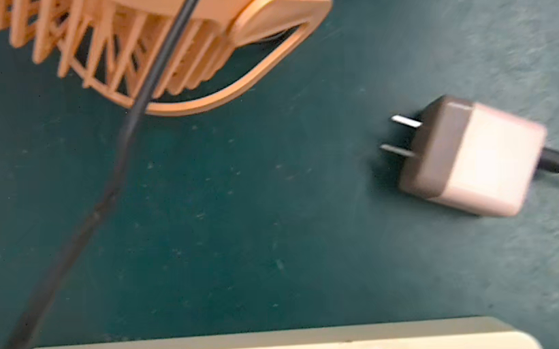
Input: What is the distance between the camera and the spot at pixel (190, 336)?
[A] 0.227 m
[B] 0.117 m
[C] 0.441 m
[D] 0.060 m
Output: A
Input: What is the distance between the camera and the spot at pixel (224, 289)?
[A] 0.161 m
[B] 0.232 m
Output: B
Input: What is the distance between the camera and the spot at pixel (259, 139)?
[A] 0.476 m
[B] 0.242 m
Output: B
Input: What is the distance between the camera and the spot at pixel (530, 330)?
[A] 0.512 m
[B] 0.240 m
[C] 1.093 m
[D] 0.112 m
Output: B
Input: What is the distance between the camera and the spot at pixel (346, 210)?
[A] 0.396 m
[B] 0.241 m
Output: B
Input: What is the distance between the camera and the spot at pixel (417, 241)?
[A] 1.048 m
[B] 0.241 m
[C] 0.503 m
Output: B
